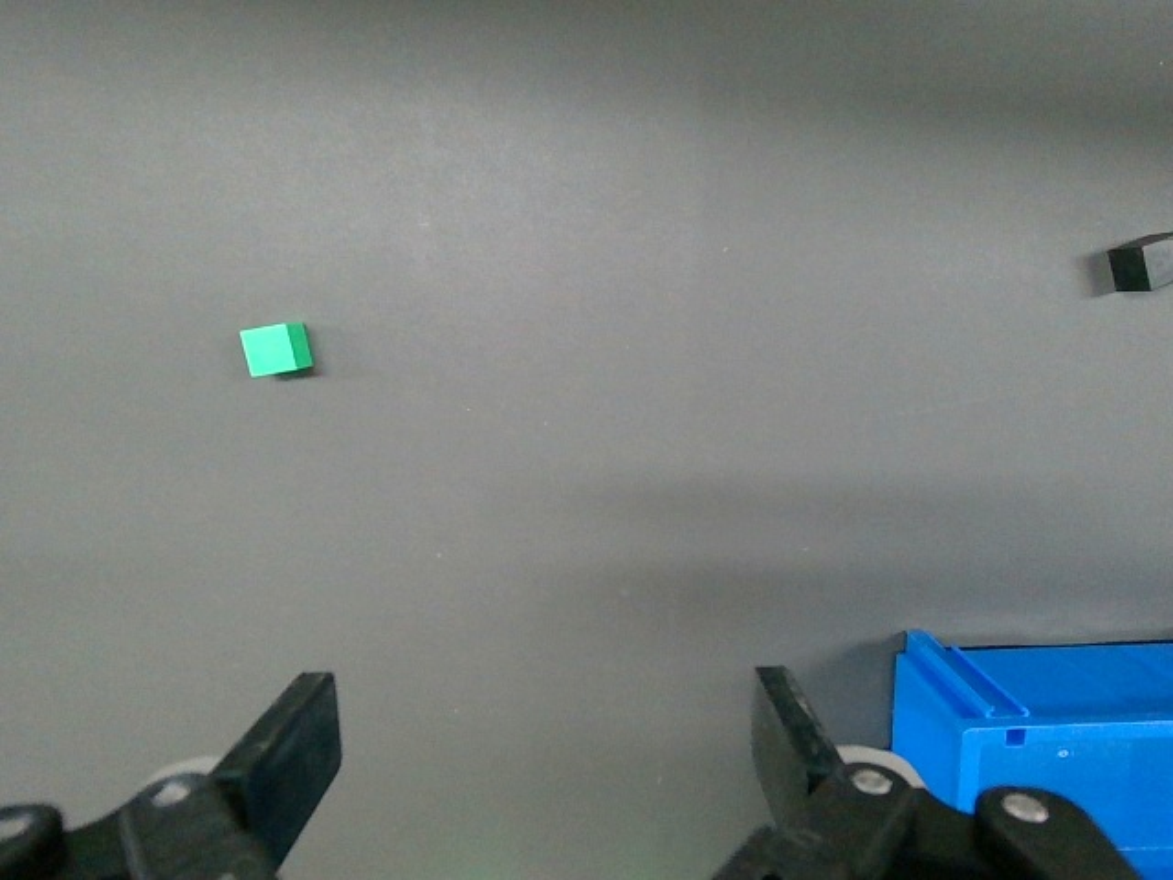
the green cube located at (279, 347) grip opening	4.7 cm.
